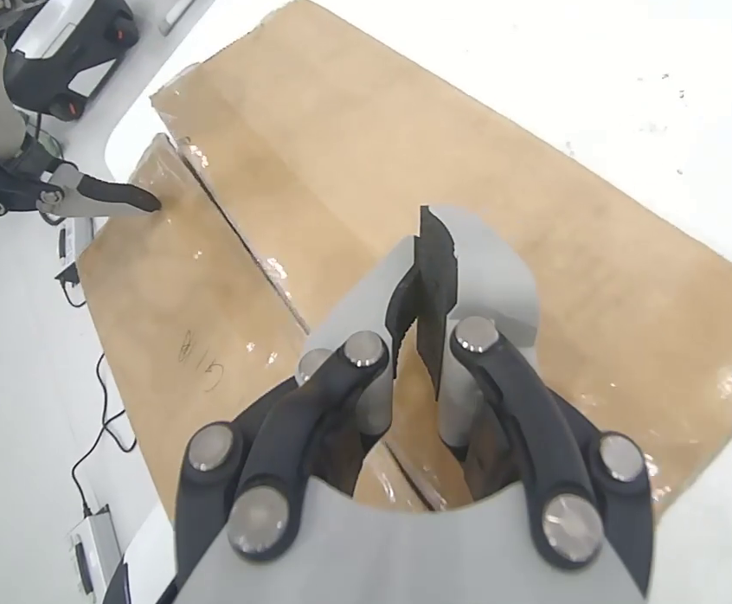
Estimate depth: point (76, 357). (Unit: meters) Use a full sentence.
The estimated depth of point (76, 357) from the camera is 1.61 meters.
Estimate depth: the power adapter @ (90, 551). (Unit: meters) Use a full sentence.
The estimated depth of the power adapter @ (90, 551) from the camera is 1.30 meters.
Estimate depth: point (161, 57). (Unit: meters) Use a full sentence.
The estimated depth of point (161, 57) from the camera is 1.76 meters.
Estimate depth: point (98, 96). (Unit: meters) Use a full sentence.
The estimated depth of point (98, 96) from the camera is 1.94 meters.
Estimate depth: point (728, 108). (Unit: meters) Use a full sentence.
The estimated depth of point (728, 108) from the camera is 0.24 meters.
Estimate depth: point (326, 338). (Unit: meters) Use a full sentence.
The estimated depth of point (326, 338) from the camera is 0.10 meters.
